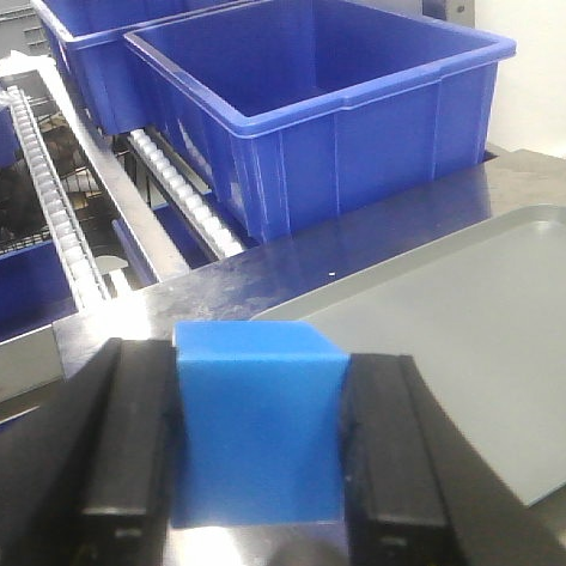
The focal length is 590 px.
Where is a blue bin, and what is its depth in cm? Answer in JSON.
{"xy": [321, 108], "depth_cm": 59.6}
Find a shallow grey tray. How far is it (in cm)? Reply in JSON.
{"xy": [517, 311], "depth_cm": 46.5}
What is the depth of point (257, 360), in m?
0.11
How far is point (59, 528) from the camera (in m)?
0.07
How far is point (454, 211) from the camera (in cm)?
63.9
